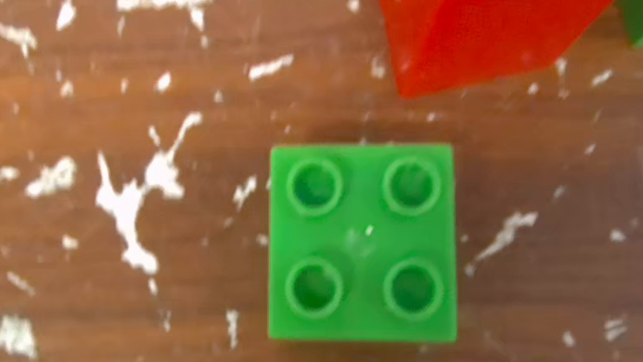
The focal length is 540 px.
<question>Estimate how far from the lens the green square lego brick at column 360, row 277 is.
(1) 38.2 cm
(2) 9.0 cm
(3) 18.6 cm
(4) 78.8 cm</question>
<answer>(2) 9.0 cm</answer>
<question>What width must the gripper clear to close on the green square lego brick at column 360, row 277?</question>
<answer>3.0 cm.</answer>
